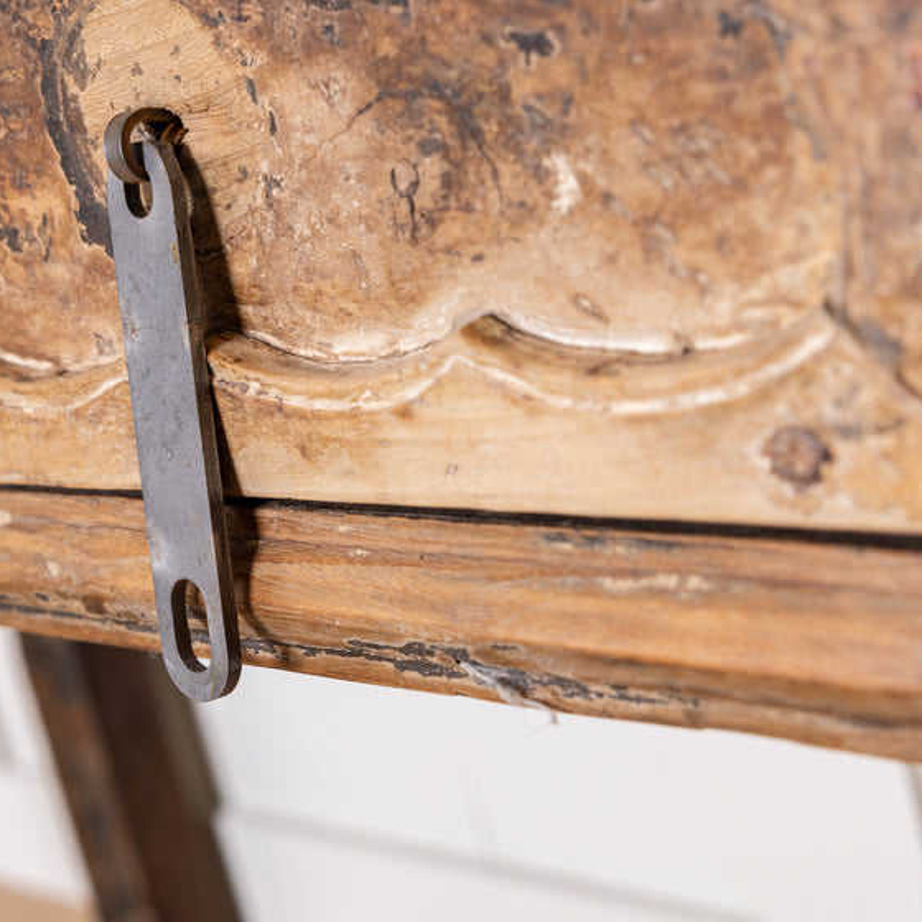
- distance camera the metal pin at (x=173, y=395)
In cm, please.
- 35.5 cm
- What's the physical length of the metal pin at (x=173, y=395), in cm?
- 10.3 cm
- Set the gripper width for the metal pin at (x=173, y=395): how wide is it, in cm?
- 1.3 cm
